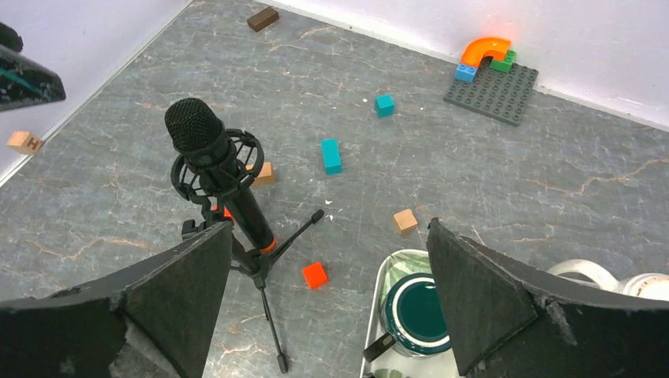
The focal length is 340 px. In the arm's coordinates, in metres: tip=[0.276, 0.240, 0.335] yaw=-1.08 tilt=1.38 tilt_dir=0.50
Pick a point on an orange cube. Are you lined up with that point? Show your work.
Orange cube: pixel (314, 273)
Spot straight below the gripper: (346, 322)
Offset right in the image ≈ -0.040 m
Offset up in the image ≈ 0.057 m
Image right, in the arm's axes = (cos(yaw), sin(yaw)) = (cos(-1.08), sin(-1.08)) = (0.471, -0.882)
Image up, in the arm's axes = (-sin(yaw), cos(yaw)) = (0.882, 0.471)
Move = offset right × image right + offset up × image up = -0.040 × (0.471, -0.882) + 0.057 × (0.882, 0.471) = (0.031, 0.062) m
New position = tip + move = (0.276, 0.240) + (0.031, 0.062) = (0.307, 0.302) m
Distance to move = √(0.031² + 0.062²) = 0.069 m
Lined up (within 0.02 m)? 0.069 ≥ 0.02, so no
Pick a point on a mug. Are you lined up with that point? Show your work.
Mug: pixel (647, 285)
Spot straight below the gripper: (346, 322)
Offset right in the image ≈ 0.287 m
Offset up in the image ≈ 0.015 m
Image right, in the arm's axes = (cos(yaw), sin(yaw)) = (cos(-1.08), sin(-1.08)) = (0.471, -0.882)
Image up, in the arm's axes = (-sin(yaw), cos(yaw)) = (0.882, 0.471)
Move = offset right × image right + offset up × image up = 0.287 × (0.471, -0.882) + 0.015 × (0.882, 0.471) = (0.148, -0.246) m
New position = tip + move = (0.276, 0.240) + (0.148, -0.246) = (0.424, -0.006) m
Distance to move = √(0.148² + (-0.246)²) = 0.287 m
Lined up (within 0.02 m)? 0.287 ≥ 0.02, so no
